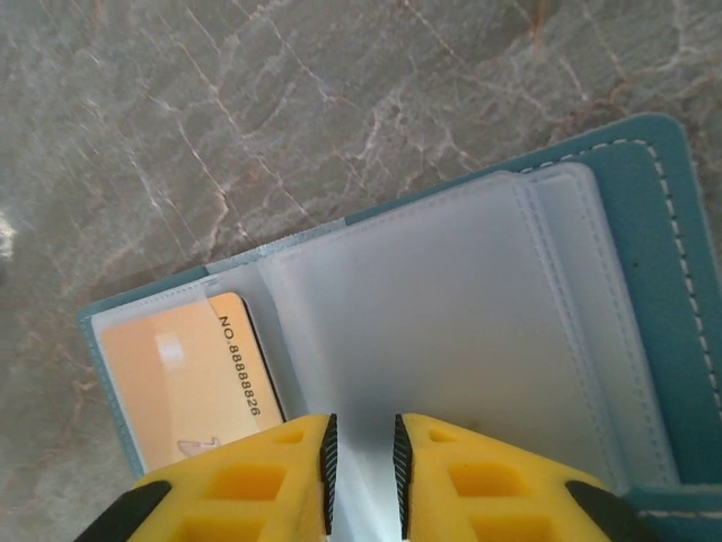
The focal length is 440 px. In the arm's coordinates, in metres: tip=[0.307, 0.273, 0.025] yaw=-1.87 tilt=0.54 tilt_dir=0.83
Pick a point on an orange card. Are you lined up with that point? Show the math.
Orange card: at (169, 373)
Where the gripper would land: (368, 432)
Error right in the picture: about -0.056 m
Error up in the picture: about 0.003 m
Picture right, in the arm's axes = (cos(yaw), sin(yaw)) = (cos(-1.87), sin(-1.87)) = (-0.295, -0.956)
Picture up, in the arm's axes = (-sin(yaw), cos(yaw)) = (0.956, -0.295)
Move = error right * picture right + error up * picture up = -0.056 * (-0.295, -0.956) + 0.003 * (0.956, -0.295) = (0.019, 0.053) m
Target = tip + move = (0.307, 0.273) + (0.019, 0.053) = (0.326, 0.326) m
Length of the move = sqrt(0.019^2 + 0.053^2) = 0.056 m
Lined up (within 0.02 m)? 0.056 >= 0.02, so no
